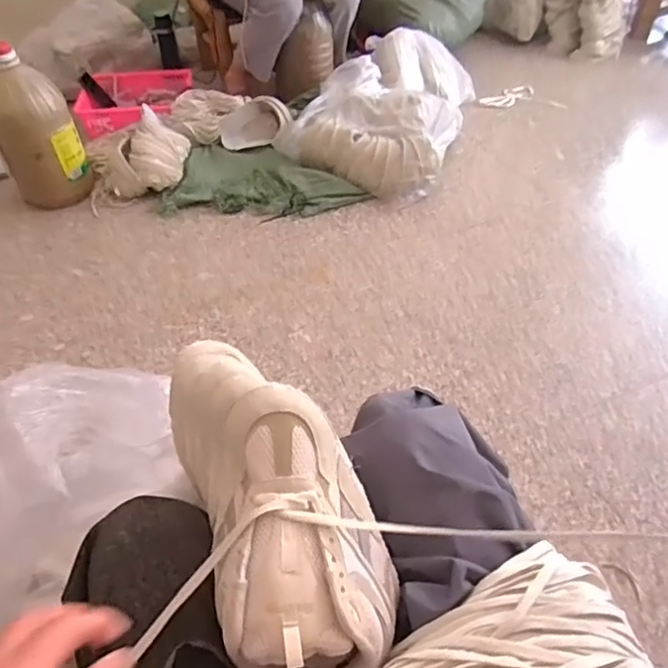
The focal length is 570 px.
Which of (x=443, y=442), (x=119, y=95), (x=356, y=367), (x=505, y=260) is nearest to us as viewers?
(x=443, y=442)

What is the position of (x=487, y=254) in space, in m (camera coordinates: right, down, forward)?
(0.382, -0.199, 1.417)

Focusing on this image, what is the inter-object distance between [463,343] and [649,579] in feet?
1.740

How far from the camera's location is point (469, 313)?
1276 mm

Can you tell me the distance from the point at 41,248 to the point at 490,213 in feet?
3.824

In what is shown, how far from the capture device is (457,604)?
0.413m

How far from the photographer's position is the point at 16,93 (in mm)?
1327

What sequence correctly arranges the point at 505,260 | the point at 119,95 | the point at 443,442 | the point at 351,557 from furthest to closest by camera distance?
the point at 119,95
the point at 505,260
the point at 443,442
the point at 351,557

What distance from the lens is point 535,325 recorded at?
1248 millimetres

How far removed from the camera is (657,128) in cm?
194.5

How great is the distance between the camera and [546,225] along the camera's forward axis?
4.916 ft

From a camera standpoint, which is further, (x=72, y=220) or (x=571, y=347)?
(x=72, y=220)

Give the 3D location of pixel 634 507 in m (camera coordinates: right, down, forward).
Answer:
(0.504, 0.291, 0.953)

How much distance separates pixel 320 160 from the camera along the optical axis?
1600mm

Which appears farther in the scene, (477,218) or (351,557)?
(477,218)

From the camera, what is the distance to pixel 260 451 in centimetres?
42.5

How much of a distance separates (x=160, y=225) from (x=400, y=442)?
1163 mm

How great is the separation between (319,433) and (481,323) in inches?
34.73

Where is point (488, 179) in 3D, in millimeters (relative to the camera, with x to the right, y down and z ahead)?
(456, -456, 1683)

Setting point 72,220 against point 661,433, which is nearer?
point 661,433

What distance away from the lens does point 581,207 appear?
1.531m

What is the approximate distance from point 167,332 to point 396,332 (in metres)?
0.497

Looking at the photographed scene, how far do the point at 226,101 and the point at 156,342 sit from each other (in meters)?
0.915
